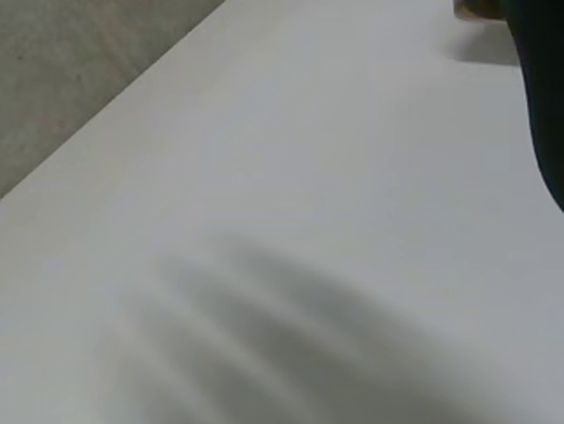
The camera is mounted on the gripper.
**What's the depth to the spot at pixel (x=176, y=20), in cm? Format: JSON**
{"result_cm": 68.0}

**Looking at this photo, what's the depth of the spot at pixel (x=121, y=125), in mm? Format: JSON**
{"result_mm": 600}

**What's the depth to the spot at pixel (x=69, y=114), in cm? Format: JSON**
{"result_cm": 64.0}

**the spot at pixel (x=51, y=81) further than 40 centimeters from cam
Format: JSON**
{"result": true}

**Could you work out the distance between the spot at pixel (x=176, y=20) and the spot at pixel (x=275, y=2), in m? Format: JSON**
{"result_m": 0.114}

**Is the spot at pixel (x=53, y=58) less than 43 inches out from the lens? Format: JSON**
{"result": true}

